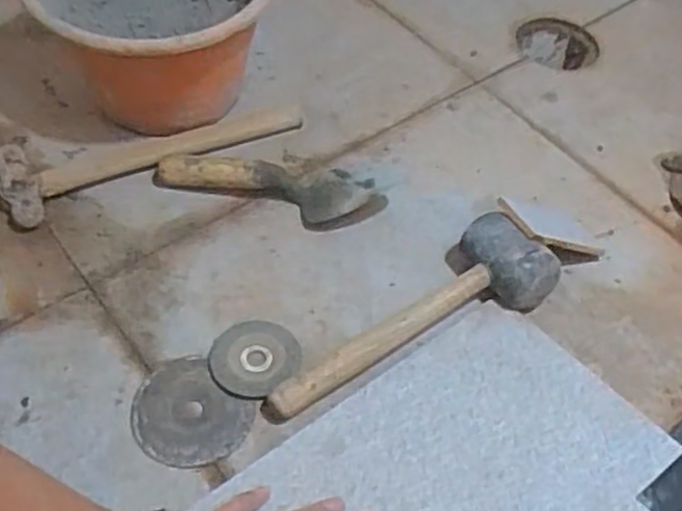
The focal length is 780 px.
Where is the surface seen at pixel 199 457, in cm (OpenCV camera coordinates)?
(-11.4, 16.3, 62.4)

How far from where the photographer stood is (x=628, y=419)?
632mm

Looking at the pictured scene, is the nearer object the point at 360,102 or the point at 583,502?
the point at 583,502

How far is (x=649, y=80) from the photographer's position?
94.0cm

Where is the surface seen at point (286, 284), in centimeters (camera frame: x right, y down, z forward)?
(-5.1, 2.7, 73.2)

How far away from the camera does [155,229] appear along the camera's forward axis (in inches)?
30.49

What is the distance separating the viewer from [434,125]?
881 mm

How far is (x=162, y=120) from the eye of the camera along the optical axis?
84.2cm

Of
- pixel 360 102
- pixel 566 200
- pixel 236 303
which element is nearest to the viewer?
pixel 236 303

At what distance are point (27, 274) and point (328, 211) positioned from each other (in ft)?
0.956

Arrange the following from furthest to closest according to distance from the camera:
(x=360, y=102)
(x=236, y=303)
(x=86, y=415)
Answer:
(x=360, y=102), (x=236, y=303), (x=86, y=415)

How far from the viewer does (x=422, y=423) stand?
24.87 inches

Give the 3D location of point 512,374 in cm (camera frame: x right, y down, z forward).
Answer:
(14.7, 10.2, 66.1)

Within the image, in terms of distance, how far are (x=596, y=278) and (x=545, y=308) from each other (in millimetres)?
69

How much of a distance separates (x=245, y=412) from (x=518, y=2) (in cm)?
68.1

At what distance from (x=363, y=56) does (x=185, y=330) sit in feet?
1.442

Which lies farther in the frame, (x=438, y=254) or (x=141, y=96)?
(x=141, y=96)

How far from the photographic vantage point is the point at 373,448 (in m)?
0.616

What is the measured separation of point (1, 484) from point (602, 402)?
1.533 feet

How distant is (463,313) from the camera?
2.312 ft

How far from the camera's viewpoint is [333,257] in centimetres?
75.7

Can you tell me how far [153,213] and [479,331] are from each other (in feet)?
1.135

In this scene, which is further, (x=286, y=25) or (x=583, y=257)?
(x=286, y=25)
